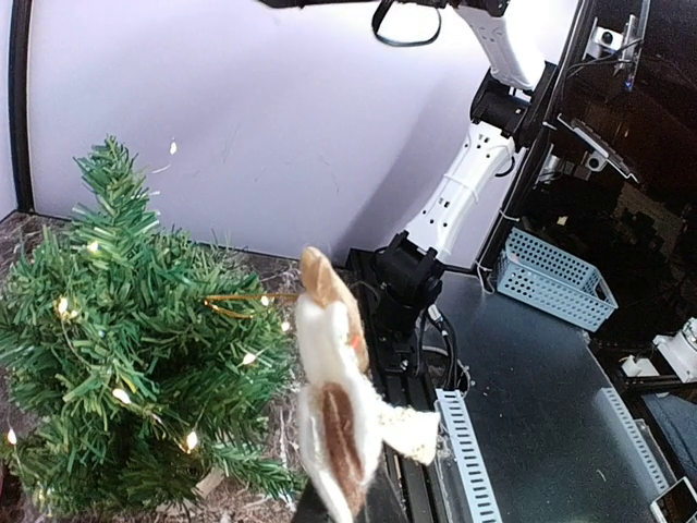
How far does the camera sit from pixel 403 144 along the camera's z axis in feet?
2.084

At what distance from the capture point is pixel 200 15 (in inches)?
19.18

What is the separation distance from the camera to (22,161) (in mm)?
556

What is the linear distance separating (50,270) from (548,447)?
0.573 metres

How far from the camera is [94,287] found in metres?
0.160

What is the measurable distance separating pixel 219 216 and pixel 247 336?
0.534 meters

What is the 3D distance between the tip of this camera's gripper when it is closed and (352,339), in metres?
0.034

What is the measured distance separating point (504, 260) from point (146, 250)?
720 millimetres

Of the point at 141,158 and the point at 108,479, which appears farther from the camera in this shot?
the point at 141,158

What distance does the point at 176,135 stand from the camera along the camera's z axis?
1.952 ft

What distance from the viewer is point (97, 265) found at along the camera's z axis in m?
0.167

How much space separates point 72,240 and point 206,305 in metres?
0.084

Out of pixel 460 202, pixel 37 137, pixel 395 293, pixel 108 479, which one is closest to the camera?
pixel 108 479

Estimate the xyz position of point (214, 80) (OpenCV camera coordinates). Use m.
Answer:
(-0.209, -0.305, 0.550)

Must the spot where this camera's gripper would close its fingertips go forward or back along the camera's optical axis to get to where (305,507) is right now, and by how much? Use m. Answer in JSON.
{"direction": "back", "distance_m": 0.028}

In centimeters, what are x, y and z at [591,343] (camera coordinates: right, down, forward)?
(52.9, 16.9, 64.8)

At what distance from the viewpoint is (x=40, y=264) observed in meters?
0.137

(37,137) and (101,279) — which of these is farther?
(37,137)

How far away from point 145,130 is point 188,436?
607 mm

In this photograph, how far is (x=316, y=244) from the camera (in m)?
0.735

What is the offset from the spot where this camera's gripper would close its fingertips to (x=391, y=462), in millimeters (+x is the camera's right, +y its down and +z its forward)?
(56, 167, 281)

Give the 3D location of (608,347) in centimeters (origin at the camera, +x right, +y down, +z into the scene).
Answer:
(57.0, 17.8, 63.8)

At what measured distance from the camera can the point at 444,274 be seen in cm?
75.0

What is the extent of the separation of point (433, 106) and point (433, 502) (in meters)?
0.595

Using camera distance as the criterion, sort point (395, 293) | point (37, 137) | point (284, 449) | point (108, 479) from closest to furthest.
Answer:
point (108, 479)
point (284, 449)
point (395, 293)
point (37, 137)

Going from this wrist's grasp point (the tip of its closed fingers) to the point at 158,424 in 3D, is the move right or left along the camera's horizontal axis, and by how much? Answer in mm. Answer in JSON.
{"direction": "left", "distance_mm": 80}

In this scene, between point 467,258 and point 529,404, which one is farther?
point 467,258
